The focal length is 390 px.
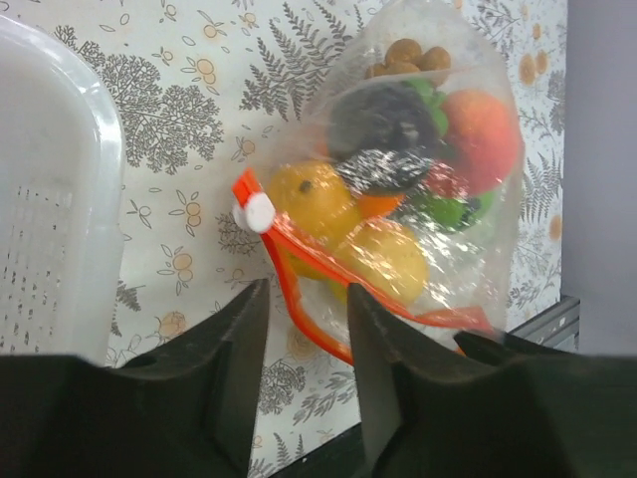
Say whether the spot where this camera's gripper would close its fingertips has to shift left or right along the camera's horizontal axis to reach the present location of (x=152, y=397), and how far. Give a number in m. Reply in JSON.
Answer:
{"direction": "left", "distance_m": 0.017}

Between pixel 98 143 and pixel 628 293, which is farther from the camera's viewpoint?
pixel 628 293

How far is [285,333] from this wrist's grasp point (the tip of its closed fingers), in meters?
0.181

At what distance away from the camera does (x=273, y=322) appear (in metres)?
0.312

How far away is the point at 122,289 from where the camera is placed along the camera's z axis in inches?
9.66

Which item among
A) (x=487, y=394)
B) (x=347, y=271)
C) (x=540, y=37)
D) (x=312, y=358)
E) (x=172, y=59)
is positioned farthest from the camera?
(x=540, y=37)

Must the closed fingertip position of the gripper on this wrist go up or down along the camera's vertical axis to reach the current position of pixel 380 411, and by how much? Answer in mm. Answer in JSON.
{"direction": "down", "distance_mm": 17}

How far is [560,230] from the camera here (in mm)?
598

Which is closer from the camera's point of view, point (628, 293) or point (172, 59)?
point (172, 59)

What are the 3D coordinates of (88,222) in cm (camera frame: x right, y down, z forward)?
(-8.0, -0.7, 13.9)

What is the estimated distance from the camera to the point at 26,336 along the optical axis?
167 mm

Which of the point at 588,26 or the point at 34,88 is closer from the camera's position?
the point at 34,88

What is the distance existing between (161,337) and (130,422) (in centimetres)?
23.6

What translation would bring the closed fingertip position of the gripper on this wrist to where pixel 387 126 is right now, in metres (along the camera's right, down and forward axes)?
(0.043, -0.080, 0.059)

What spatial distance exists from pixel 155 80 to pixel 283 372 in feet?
0.776

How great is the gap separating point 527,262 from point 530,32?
0.301m

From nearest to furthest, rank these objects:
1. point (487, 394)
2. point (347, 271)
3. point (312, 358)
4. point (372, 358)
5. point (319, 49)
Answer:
1. point (487, 394)
2. point (372, 358)
3. point (347, 271)
4. point (319, 49)
5. point (312, 358)

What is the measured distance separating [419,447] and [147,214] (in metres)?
0.230

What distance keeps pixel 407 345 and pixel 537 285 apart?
0.580 m

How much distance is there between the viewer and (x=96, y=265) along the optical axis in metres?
0.141

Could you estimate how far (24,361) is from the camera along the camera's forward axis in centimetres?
3.4

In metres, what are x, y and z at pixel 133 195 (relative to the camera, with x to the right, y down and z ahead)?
(-0.111, -0.029, 0.243)

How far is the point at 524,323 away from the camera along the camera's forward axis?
0.561m

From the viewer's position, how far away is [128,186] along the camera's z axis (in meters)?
0.241

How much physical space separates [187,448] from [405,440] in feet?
0.115

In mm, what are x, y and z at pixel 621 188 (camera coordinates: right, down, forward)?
(455, -79, 564)

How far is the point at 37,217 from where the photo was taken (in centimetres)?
16.9
